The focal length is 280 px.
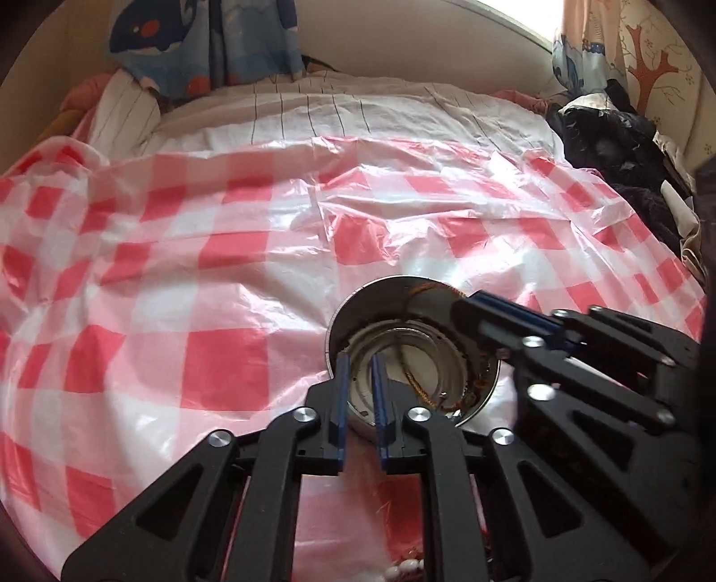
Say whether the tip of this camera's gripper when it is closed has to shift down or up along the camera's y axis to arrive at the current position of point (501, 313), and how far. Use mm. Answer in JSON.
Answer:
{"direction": "up", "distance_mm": 25}

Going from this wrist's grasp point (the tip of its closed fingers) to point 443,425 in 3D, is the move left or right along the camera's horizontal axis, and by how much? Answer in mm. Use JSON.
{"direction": "right", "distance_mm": 26}

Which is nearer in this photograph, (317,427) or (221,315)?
(317,427)

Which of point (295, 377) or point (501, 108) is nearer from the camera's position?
point (295, 377)

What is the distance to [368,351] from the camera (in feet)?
0.585

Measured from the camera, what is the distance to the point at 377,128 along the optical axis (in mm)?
457

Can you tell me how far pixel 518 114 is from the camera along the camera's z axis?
63.3 cm

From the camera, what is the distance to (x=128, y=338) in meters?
0.147

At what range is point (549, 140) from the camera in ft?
1.881

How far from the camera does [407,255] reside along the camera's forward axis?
23.7cm

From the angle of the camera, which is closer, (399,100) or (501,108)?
(399,100)

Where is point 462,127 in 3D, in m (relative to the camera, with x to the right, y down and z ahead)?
(0.243, -0.375, 0.514)

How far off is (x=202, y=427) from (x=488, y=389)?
0.520 feet

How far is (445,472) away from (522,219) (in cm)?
32.9

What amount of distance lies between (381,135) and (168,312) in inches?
17.63

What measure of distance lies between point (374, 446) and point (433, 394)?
5.2cm

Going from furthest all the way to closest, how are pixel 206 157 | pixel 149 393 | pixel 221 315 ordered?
pixel 206 157, pixel 221 315, pixel 149 393

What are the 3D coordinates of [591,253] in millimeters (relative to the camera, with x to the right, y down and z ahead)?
(300, -50, 255)

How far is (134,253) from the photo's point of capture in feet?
0.645

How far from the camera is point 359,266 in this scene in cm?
22.2

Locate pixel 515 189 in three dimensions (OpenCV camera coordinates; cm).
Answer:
(24.5, -15.8, 35.3)

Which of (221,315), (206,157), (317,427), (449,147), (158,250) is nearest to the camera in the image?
(317,427)

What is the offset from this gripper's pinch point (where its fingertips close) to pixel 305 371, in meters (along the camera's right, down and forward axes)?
(-0.032, 0.015, 0.037)

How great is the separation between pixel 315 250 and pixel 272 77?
0.647 metres

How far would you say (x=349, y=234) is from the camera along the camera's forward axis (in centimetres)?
24.1

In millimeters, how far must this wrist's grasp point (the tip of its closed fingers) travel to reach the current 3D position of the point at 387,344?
56

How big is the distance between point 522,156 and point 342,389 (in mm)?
615
